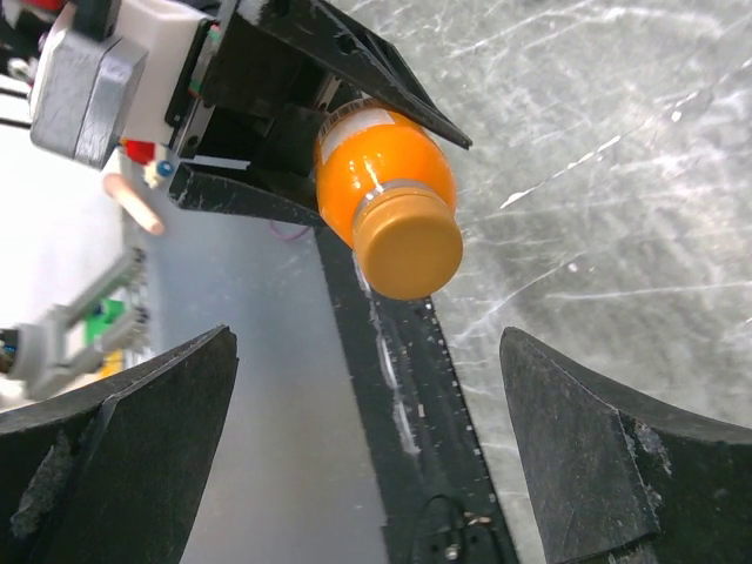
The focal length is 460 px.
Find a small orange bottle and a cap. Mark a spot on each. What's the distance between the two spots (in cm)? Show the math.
Small orange bottle: at (384, 181), depth ≈ 18.3 cm
Cap: at (405, 232), depth ≈ 16.2 cm
Difference across the image ≈ 2.3 cm
Depth difference = 18.3 - 16.2 = 2.1 cm
Distance = √(difference across the image² + depth difference²) = √(2.3² + 2.1²) = 3.1 cm
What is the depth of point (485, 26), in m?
0.489
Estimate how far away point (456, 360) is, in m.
0.432
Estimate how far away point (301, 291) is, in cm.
56.7
